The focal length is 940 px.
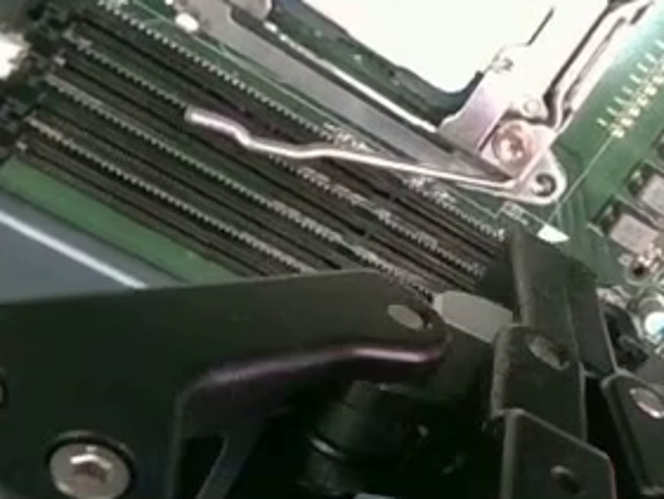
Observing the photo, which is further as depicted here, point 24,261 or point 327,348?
point 24,261

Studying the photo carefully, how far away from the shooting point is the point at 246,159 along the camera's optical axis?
20.6cm

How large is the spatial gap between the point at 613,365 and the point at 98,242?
5.07 inches

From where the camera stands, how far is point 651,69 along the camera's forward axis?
19.3 cm

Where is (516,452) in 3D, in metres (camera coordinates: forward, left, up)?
(0.090, -0.018, -0.020)

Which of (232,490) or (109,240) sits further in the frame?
(109,240)

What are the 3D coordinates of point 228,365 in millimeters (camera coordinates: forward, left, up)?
(91, 10, -11)

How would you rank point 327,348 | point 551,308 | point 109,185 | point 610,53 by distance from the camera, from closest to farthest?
point 327,348, point 551,308, point 610,53, point 109,185

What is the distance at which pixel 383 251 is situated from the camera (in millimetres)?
214

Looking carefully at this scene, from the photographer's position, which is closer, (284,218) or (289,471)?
(289,471)

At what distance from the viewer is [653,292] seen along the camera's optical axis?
216mm

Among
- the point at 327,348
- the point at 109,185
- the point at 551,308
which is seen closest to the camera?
the point at 327,348

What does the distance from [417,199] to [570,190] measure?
34mm

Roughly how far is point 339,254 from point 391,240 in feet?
0.041

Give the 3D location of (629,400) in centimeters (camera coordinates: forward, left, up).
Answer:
(11.7, -3.9, -2.0)

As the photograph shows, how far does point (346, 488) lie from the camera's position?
4.24 inches

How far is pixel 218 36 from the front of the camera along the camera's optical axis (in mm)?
195

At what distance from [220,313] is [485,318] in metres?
0.046

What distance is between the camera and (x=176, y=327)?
9.3 centimetres

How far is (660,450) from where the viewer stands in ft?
0.352

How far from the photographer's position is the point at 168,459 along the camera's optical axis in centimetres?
7.7

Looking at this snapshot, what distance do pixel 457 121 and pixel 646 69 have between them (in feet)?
0.136
